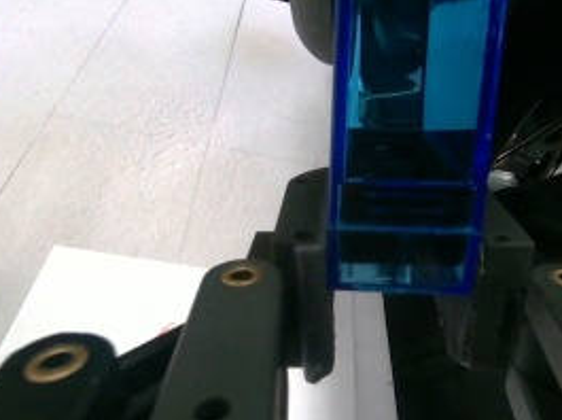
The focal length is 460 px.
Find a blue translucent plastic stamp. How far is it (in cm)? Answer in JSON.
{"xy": [416, 60], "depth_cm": 8.5}
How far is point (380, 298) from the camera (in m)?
0.256
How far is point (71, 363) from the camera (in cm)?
6.2
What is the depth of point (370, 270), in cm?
9.3
